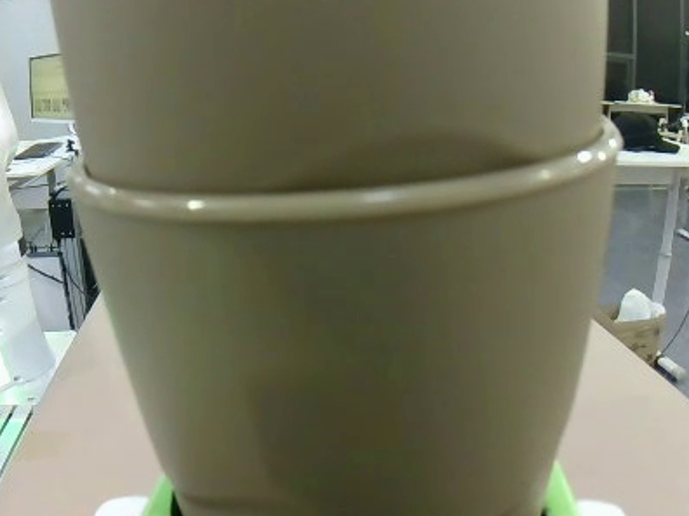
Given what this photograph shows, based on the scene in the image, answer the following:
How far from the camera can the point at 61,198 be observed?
86.21 inches

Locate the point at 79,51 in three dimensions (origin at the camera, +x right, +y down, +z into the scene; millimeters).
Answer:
(-29, -23, 61)

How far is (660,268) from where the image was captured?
89.33 inches

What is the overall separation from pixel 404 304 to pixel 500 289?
11 mm

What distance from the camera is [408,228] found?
0.06 meters

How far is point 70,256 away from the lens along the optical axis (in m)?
2.28

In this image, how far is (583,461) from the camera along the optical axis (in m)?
0.45

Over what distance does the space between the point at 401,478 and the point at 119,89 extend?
56 mm

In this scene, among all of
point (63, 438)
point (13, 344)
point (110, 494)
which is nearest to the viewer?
point (110, 494)

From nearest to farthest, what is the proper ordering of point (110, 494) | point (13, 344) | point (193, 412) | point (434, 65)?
point (434, 65) < point (193, 412) < point (110, 494) < point (13, 344)

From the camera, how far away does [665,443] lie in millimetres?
463

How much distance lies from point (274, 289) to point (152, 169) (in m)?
0.02

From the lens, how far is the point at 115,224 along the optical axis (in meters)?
0.07

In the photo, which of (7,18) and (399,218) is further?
(7,18)

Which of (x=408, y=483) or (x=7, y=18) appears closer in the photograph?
(x=408, y=483)

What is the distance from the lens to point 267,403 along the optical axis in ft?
0.23

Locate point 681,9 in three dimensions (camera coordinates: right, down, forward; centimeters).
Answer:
(362.5, -263.1, 562.6)

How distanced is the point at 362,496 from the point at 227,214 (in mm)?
41

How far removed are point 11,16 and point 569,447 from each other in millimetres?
5540

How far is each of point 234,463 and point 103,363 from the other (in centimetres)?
59.1

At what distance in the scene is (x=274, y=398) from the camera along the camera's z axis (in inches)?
2.75

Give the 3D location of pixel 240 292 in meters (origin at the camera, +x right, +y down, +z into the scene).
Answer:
(-0.011, 0.004, 0.063)

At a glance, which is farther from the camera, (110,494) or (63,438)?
(63,438)
